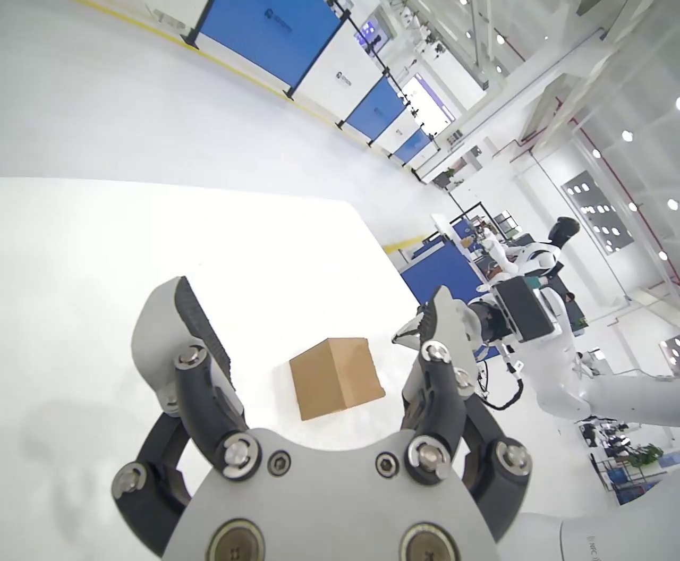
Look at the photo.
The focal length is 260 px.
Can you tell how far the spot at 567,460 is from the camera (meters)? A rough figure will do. 3.9
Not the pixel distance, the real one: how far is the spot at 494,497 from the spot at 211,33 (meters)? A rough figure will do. 3.4
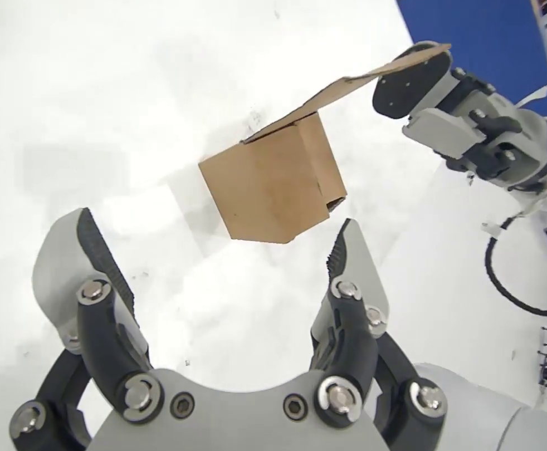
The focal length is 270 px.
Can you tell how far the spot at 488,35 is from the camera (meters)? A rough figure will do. 0.8
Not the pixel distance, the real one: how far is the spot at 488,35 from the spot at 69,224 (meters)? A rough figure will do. 1.2
